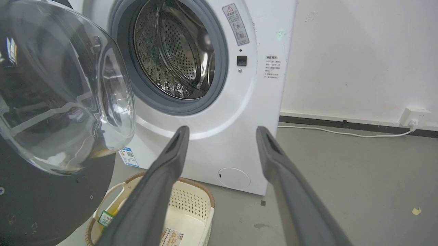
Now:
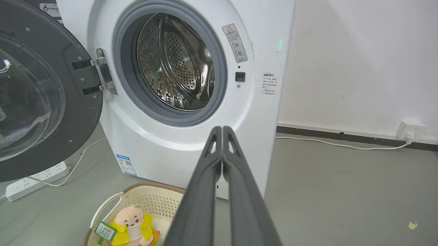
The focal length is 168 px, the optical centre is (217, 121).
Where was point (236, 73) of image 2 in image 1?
[238, 57]
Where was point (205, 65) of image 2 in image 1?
[205, 53]
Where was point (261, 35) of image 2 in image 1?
[264, 14]
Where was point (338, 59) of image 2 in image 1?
[342, 45]
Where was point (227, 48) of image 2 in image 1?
[228, 30]
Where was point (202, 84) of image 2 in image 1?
[202, 74]
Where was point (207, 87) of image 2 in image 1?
[207, 77]
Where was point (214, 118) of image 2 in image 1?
[215, 105]
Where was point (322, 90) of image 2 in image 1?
[325, 77]
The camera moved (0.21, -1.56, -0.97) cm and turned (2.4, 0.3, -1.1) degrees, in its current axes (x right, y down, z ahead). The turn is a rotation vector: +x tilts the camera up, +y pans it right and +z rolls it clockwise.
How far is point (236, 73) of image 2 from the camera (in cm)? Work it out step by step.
In image 1: (238, 57)
Lens distortion: small
With the camera's turn undone = (238, 57) rotated by (-2.4, -0.3, 1.1) degrees = (238, 65)
Shift in y = 65 - 73 = -8 px, too small to triangulate
Depth by eye ≈ 38.7 cm
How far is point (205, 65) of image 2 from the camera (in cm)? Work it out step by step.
In image 1: (205, 53)
Lens distortion: small
With the camera's turn undone = (205, 53) rotated by (-2.4, -0.3, 1.1) degrees = (206, 61)
Shift in y = 61 - 65 = -4 px, too small to triangulate
Depth by eye ≈ 76.3 cm
